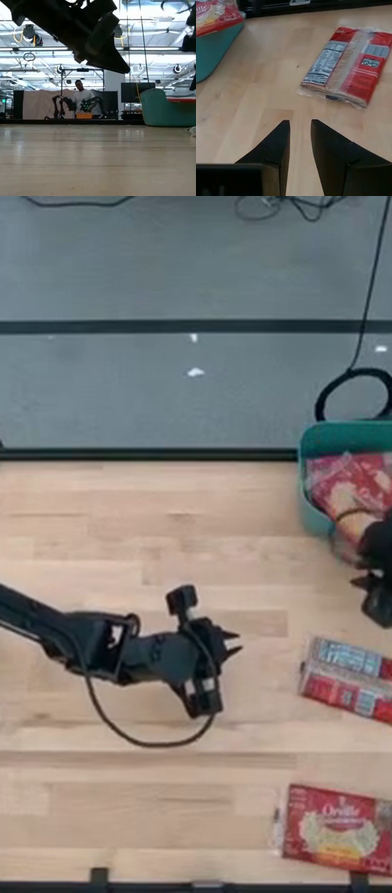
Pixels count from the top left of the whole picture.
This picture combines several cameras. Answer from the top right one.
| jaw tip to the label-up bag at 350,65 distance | 20.3 centimetres. |
